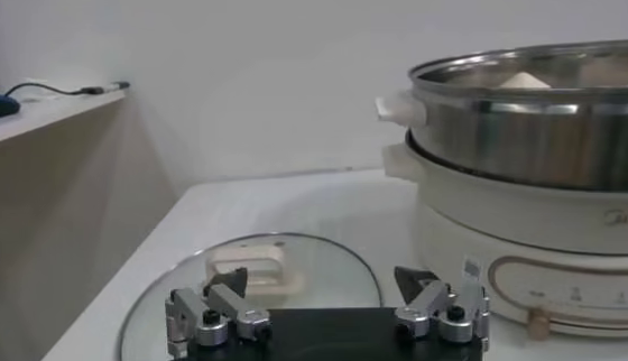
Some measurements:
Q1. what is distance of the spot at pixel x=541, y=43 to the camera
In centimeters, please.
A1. 63.2 cm from the camera.

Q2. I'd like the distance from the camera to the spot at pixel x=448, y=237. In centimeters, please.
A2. 36.8 cm, roughly.

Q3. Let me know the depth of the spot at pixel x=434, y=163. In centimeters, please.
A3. It's about 34.6 cm away.

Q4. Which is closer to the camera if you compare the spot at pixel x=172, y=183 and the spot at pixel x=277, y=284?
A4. The spot at pixel x=277, y=284 is nearer.

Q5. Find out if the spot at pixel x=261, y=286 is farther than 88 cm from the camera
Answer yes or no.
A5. no

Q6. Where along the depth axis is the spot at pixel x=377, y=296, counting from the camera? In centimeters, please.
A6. About 39.7 cm from the camera.

